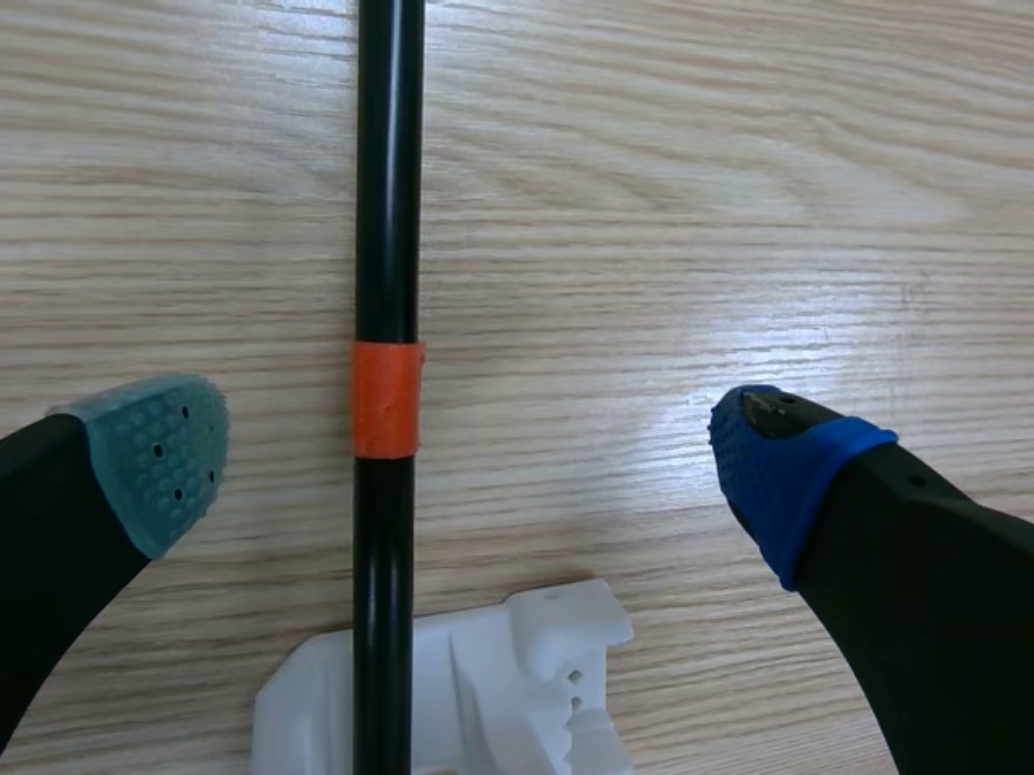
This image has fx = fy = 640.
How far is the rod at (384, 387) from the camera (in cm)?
12.2
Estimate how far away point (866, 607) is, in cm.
8.0
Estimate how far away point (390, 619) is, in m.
0.129
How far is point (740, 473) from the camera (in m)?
0.105
